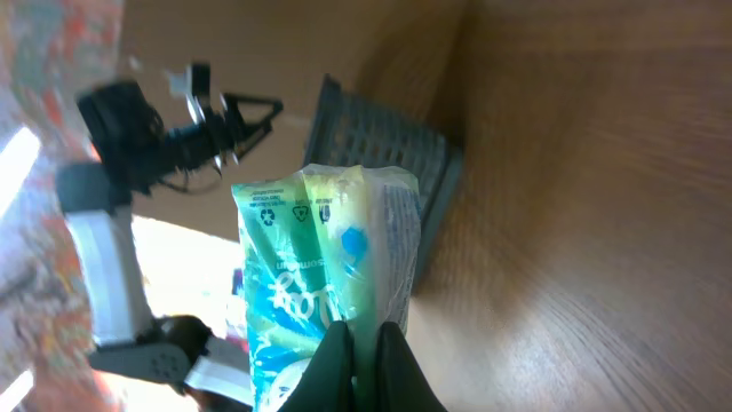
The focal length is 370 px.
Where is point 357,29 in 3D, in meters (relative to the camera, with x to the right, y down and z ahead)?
(-0.015, -0.481, 1.014)

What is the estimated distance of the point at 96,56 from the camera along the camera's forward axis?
2190 mm

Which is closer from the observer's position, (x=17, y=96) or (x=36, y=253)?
(x=17, y=96)

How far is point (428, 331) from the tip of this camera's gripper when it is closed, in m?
0.594

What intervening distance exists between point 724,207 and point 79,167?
630 millimetres

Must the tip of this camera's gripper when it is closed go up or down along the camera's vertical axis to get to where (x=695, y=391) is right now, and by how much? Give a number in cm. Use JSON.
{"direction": "down", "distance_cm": 8.9}

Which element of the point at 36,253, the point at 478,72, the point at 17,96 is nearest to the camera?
the point at 478,72

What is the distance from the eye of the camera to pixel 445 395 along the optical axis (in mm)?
540

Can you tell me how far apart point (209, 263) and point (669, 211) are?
2868 mm

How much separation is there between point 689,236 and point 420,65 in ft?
2.820

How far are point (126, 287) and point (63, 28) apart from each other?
2.455 metres

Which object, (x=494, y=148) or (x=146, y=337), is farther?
(x=494, y=148)

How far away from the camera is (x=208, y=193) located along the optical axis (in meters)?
1.166

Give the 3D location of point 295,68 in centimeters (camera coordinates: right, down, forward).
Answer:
(-18.8, -38.3, 103.8)

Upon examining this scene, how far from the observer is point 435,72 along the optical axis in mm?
1003

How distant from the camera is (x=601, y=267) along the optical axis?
0.339 m

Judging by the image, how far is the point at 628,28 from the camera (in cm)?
38.2

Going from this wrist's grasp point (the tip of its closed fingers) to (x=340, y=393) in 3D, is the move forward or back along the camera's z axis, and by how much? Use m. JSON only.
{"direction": "back", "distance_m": 0.033}

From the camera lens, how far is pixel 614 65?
0.387 metres

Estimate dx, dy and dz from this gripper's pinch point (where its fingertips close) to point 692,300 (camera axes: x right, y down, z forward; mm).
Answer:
(233, 33, 164)

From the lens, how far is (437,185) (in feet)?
2.263

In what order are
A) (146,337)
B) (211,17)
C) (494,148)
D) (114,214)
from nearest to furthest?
(114,214) < (146,337) < (494,148) < (211,17)

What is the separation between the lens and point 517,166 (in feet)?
1.687

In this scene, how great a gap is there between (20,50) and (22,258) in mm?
1453

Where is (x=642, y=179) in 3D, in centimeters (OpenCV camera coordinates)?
(24.5, -2.2, 32.2)

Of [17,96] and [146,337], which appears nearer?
[146,337]

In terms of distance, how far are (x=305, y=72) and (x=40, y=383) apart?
361.8cm
